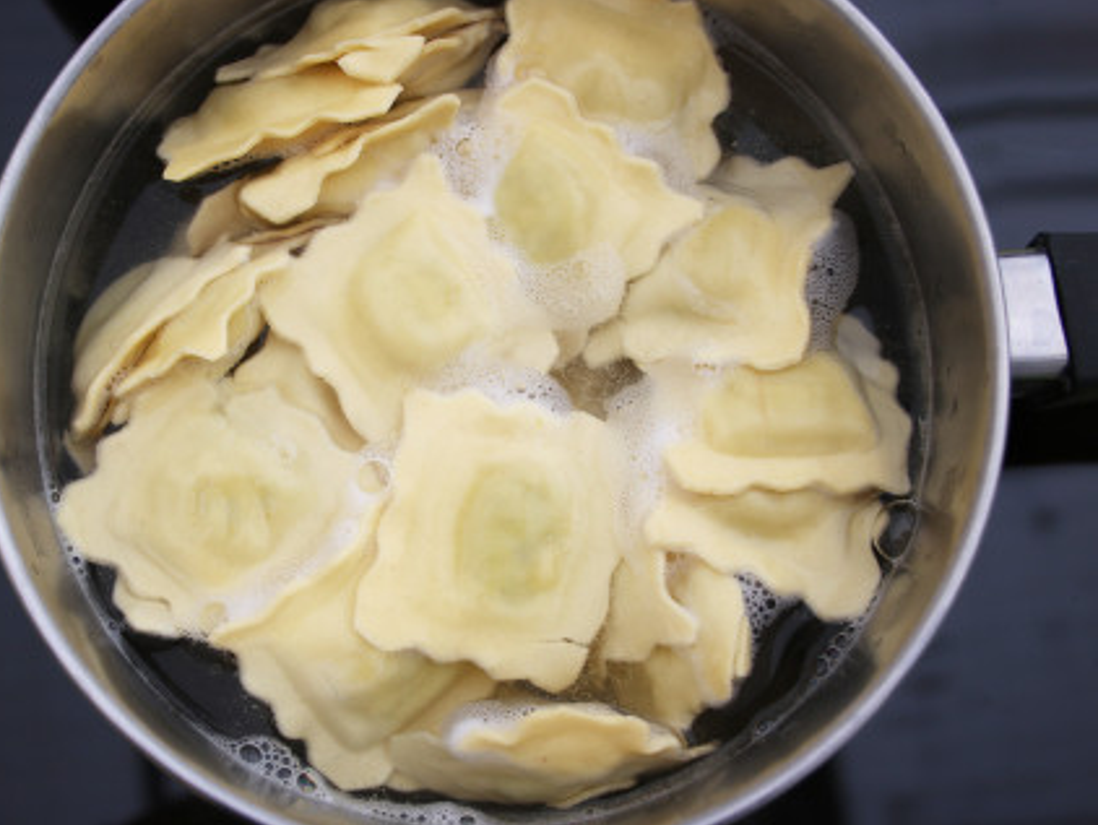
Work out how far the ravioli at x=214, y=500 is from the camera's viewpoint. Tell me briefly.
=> Estimated at 348 millimetres.
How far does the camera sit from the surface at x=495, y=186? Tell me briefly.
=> I'd say 363 millimetres.
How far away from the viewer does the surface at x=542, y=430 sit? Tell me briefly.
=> 355 millimetres.
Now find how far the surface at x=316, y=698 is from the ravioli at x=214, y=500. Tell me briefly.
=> Straight line: 41 millimetres.
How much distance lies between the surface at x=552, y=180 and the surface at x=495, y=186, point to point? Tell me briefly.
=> Roughly 12 millimetres in a straight line.
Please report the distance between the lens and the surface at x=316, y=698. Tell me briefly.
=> I'd estimate 349 millimetres.
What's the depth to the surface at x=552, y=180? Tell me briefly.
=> 358 millimetres from the camera.
